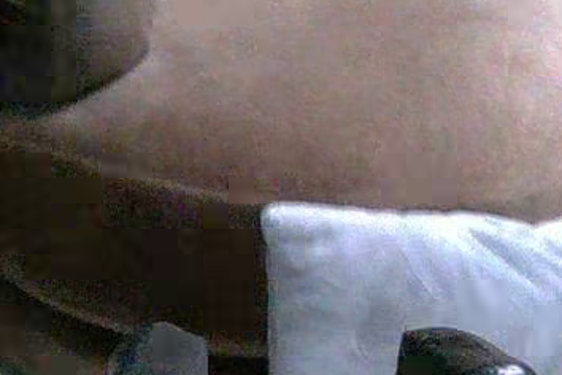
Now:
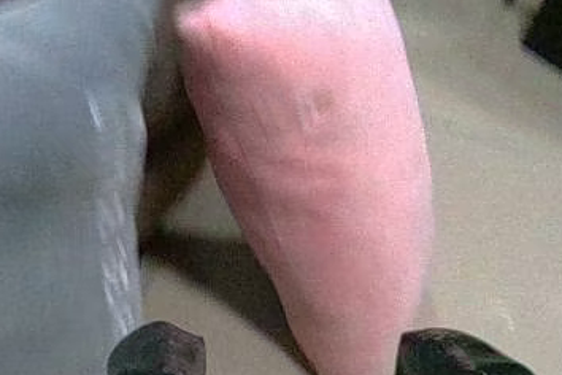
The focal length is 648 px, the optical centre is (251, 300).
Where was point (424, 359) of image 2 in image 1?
on the gripper
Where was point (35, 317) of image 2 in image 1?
out of view
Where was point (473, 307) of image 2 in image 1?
out of view
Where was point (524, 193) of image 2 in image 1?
out of view
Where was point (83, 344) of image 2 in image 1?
out of view
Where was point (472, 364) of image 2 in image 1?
on the gripper
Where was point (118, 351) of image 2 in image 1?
on the gripper
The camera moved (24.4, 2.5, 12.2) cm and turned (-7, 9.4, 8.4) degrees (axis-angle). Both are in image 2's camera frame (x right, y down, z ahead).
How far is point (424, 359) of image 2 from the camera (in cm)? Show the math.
Match in image 1: it moves with the camera, so can't triangulate
Depth by eye ≈ 8.9 cm
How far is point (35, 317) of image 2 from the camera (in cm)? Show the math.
Match in image 1: out of view, so can't triangulate
Depth by eye ≈ 32.9 cm
